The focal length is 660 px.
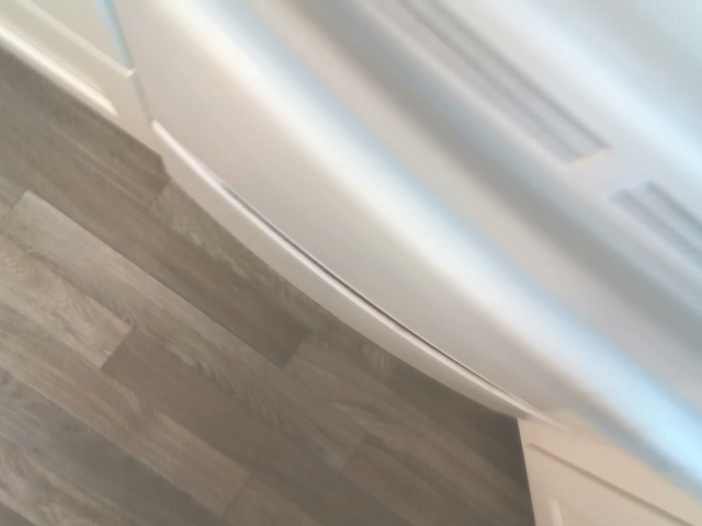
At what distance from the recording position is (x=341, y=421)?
895mm

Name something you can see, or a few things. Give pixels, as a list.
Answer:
- white door (362, 219)

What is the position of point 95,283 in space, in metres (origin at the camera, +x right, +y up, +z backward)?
(-0.324, -0.033, -0.845)

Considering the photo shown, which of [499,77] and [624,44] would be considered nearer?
[624,44]

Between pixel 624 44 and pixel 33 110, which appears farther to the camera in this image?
pixel 33 110

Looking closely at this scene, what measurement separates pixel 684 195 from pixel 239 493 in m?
0.812

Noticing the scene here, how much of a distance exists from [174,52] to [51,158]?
576mm

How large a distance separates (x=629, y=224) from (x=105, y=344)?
77.4cm

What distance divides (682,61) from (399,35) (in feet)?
0.257

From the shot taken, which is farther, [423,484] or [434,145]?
[423,484]

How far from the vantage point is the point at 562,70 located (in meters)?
0.147

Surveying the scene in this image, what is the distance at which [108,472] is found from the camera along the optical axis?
84.0 cm

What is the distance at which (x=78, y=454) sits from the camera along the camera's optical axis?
83.4cm

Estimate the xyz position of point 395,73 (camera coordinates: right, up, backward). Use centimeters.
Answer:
(1.3, 5.5, -19.9)

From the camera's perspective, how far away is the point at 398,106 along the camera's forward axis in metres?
0.216

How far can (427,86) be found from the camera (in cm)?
19.3

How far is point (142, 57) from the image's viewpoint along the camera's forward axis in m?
0.412

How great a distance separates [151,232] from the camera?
0.859 m
